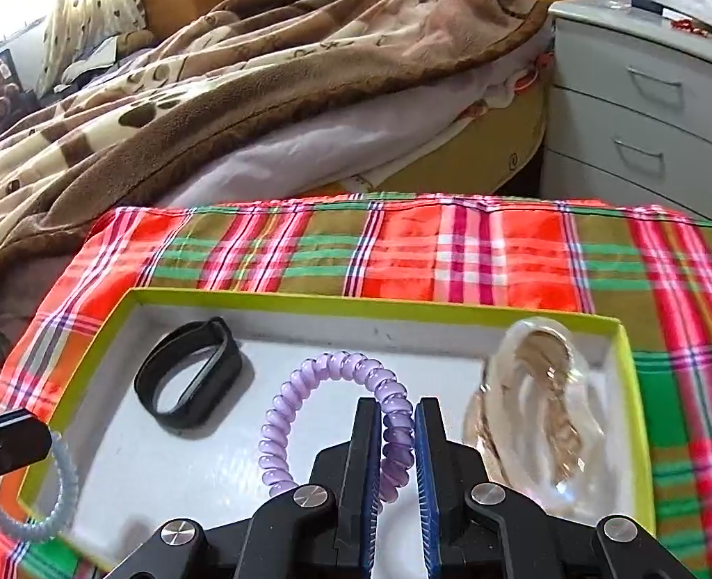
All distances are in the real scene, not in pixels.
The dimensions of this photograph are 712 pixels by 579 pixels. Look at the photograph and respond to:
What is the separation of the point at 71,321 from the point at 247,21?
107.3 cm

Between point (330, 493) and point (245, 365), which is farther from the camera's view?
point (245, 365)

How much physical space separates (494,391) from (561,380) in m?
0.035

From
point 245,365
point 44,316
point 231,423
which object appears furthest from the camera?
point 44,316

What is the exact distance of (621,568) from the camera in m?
0.048

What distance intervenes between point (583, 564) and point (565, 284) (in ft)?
0.639

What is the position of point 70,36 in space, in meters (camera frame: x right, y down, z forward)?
(-1.554, -1.346, 1.604)

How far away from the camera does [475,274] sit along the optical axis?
241mm

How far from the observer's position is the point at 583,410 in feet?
0.463

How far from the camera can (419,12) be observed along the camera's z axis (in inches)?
30.84

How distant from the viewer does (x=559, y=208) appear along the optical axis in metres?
0.270

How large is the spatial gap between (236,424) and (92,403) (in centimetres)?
9.4

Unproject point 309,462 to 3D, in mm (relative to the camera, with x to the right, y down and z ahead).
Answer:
(-22, 77, 181)

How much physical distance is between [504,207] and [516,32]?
1.690 feet

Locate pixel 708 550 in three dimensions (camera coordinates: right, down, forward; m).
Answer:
(0.149, 0.113, 0.110)

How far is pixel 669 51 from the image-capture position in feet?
1.528

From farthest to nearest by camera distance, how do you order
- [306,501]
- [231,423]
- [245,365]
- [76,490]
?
1. [245,365]
2. [231,423]
3. [76,490]
4. [306,501]

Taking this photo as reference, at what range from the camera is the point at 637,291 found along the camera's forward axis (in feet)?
0.704

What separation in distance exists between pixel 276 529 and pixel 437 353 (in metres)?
0.155

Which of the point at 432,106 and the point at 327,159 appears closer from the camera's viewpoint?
the point at 327,159

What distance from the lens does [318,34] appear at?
0.856m

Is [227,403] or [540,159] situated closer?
[227,403]

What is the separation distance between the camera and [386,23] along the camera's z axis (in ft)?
2.701
